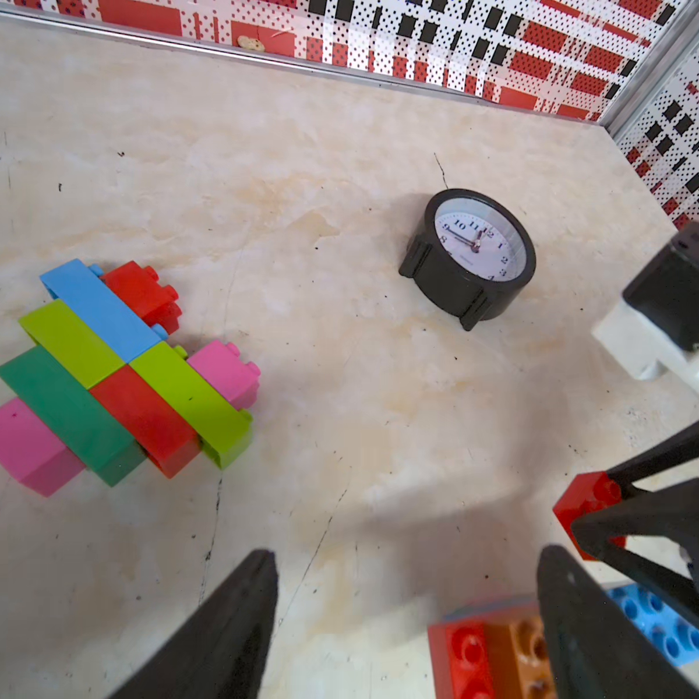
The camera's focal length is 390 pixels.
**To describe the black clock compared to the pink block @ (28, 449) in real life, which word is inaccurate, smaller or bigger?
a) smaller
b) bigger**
a

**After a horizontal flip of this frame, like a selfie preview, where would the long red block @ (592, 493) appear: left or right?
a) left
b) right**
a

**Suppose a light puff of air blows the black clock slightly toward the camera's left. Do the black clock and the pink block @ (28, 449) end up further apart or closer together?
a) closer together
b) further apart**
a

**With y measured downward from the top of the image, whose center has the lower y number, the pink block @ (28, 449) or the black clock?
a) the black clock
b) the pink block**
a

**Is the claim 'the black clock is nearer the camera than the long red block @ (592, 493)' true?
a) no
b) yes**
a

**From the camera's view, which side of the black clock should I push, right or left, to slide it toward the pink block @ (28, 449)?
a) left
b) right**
b

